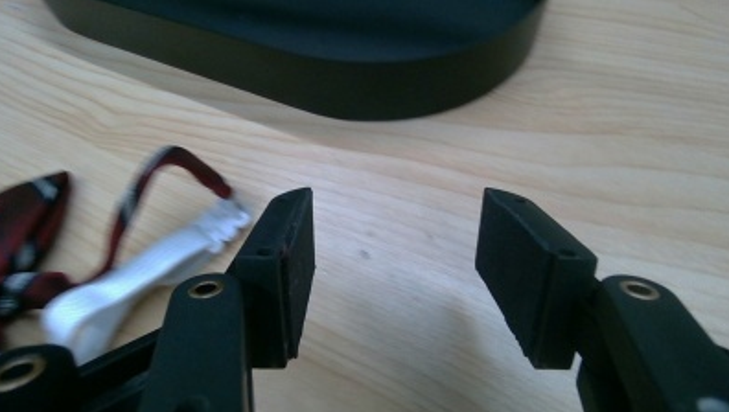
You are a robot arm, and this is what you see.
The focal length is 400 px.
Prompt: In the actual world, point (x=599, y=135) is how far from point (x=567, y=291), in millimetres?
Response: About 110 millimetres.

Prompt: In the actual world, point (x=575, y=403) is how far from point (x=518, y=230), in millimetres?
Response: About 61 millimetres.

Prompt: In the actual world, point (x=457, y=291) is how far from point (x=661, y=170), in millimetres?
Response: About 91 millimetres.

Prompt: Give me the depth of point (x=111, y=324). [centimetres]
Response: 12.2 centimetres from the camera.

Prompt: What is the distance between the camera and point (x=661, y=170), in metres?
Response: Point (x=661, y=170) sits about 0.145 metres away.

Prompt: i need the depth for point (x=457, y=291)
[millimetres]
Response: Point (x=457, y=291) sits about 125 millimetres away.

